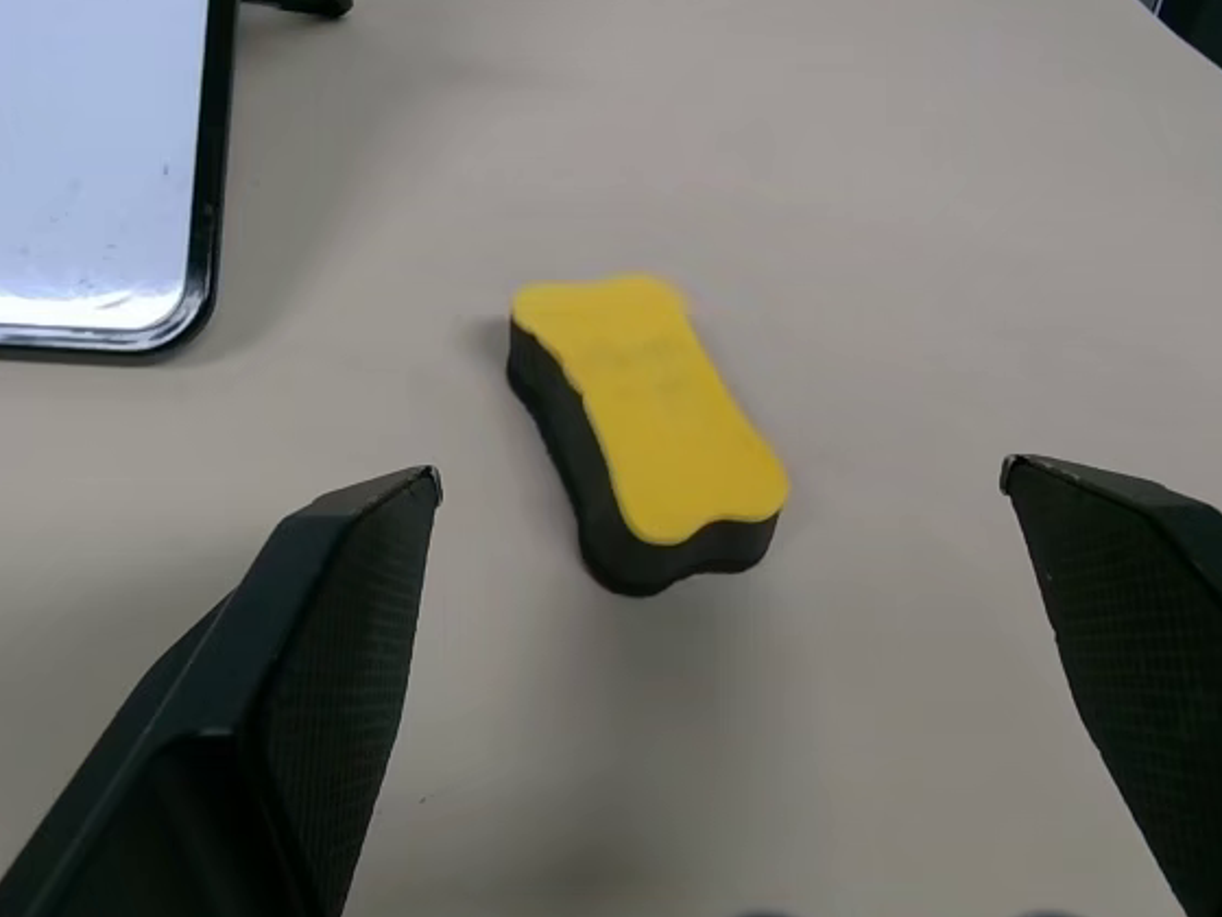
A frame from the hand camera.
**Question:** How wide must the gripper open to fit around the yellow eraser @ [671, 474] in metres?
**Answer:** I'd say 0.035 m.

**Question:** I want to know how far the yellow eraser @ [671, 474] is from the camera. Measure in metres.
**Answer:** Around 0.150 m.

